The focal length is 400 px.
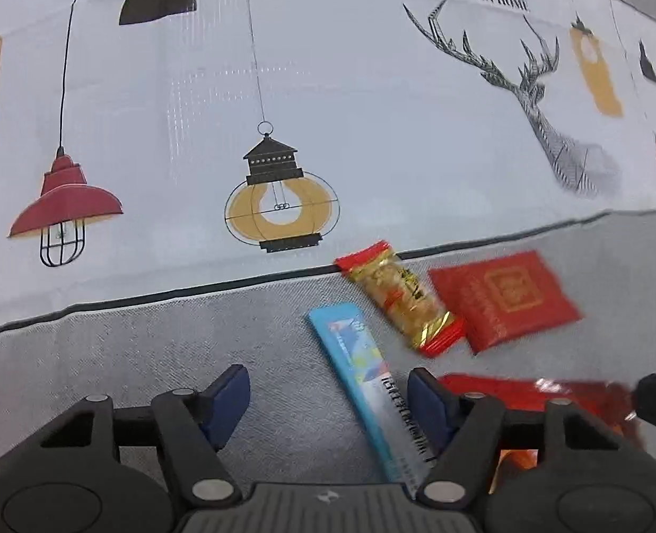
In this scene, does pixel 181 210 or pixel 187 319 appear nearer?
pixel 187 319

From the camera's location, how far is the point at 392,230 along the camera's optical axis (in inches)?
9.01

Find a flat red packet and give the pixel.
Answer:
(503, 299)

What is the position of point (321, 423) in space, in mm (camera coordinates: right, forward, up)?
(-3, 150, -63)

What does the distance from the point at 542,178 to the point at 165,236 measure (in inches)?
10.45

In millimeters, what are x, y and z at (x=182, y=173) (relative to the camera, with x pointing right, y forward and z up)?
(-86, 219, 55)

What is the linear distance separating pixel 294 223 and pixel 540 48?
32.1 cm

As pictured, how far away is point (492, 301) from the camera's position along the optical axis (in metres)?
0.196

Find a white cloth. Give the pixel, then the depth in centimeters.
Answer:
(341, 111), 25.0 centimeters

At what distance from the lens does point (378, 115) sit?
0.837 ft

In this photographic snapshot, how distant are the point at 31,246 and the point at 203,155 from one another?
0.399 ft

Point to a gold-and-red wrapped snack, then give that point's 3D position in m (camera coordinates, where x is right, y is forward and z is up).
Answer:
(400, 305), at (0.035, 0.189, -0.019)

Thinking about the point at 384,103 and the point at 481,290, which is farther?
the point at 384,103

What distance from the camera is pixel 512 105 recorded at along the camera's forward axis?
0.944ft

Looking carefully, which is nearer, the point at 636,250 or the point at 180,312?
the point at 180,312

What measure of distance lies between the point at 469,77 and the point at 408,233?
6.38 inches

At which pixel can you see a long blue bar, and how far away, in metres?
(363, 377), 0.162 metres

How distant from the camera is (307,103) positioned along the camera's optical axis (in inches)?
9.64

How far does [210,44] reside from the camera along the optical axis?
23.0cm

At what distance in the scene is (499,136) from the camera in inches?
10.75

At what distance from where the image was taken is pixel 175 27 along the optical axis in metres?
0.223
